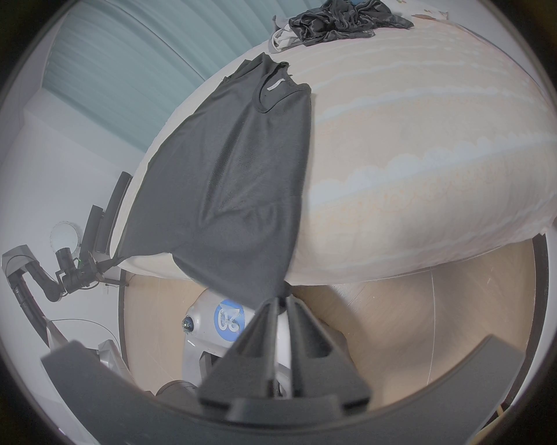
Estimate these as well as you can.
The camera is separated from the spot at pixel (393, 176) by 80 millimeters.
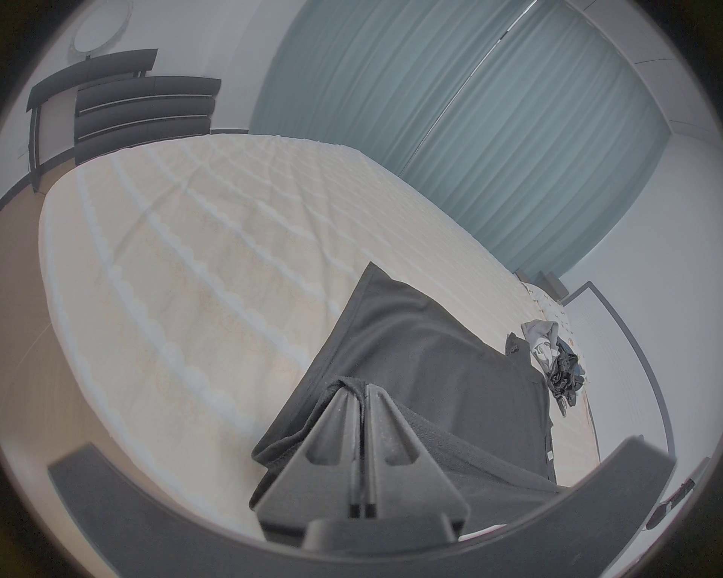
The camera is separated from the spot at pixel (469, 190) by 1314 millimeters.
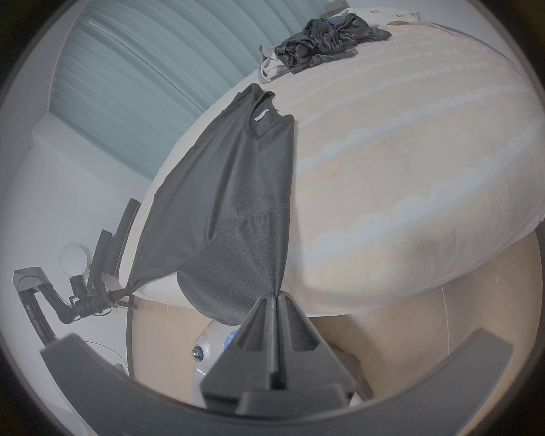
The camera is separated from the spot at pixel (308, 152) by 136 millimeters.
